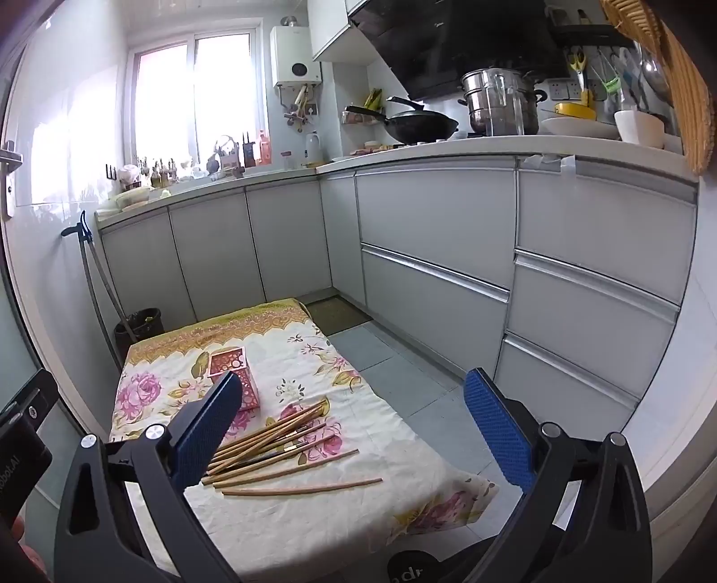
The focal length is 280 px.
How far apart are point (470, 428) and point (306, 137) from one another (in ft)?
6.323

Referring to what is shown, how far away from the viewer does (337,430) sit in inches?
16.44

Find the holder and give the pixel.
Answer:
[248,386]

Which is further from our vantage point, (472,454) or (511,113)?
(472,454)

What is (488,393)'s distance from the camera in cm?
8.9

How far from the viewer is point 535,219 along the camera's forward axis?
483mm

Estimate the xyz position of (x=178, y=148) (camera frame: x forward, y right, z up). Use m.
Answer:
(1.442, -1.227, 1.037)

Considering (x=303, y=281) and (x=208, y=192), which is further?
(x=303, y=281)

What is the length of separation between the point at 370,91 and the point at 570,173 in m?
1.686

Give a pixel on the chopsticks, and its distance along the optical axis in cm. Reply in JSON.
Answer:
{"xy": [274, 449], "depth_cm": 38.8}

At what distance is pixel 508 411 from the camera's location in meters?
0.077

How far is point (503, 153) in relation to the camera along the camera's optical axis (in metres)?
0.486

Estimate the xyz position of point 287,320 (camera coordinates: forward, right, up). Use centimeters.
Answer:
(78.6, -19.3, -7.0)

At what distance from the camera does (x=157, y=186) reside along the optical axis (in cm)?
136.8

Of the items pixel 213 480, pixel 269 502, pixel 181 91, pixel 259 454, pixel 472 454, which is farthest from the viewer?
pixel 181 91

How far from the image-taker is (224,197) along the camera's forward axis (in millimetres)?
1164

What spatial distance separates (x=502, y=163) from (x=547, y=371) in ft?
1.652

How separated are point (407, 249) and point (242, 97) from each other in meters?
1.738

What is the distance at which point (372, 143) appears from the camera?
1607mm
